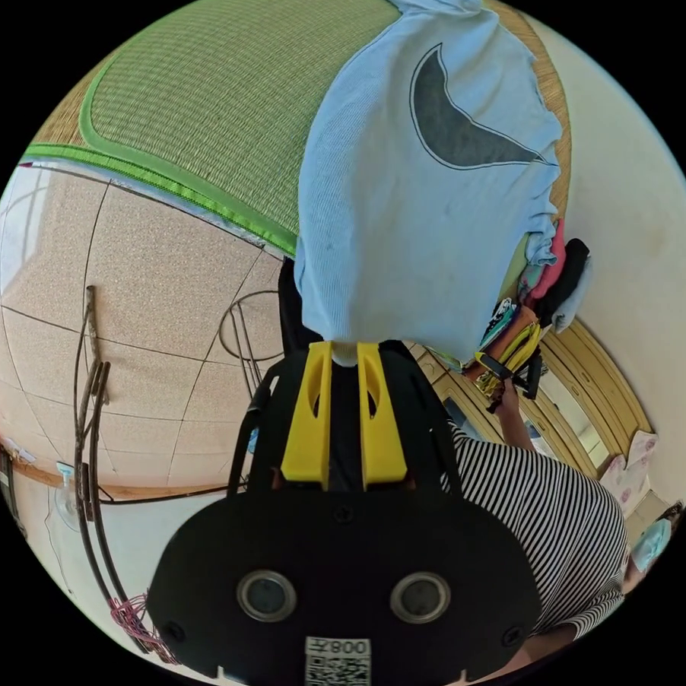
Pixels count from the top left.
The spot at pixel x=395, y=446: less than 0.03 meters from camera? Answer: No.
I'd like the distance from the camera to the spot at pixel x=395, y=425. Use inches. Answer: 3.0
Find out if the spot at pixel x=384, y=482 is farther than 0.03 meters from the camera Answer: Yes.
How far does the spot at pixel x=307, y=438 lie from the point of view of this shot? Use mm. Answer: 71
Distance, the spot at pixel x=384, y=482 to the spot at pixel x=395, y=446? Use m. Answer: 0.013
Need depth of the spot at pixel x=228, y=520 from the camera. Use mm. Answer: 41
